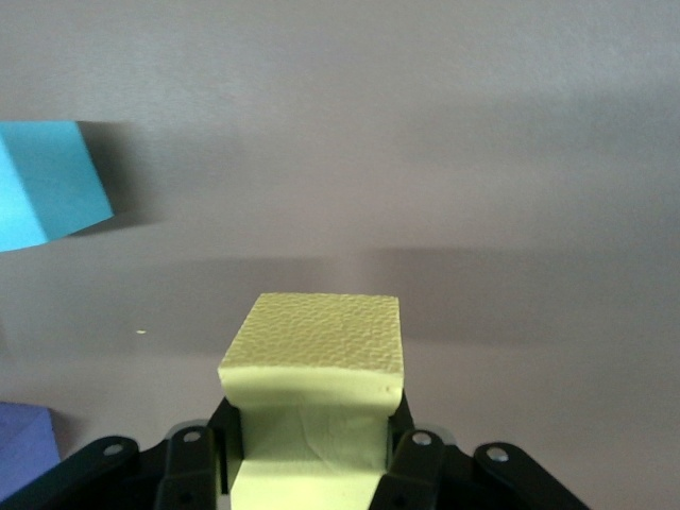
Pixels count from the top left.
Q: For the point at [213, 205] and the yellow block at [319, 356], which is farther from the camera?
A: the point at [213, 205]
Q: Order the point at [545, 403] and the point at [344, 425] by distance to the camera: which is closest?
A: the point at [344, 425]
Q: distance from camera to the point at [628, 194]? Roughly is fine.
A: approx. 24 centimetres
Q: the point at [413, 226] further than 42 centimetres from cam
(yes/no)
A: no
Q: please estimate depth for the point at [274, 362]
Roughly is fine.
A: approx. 13 centimetres
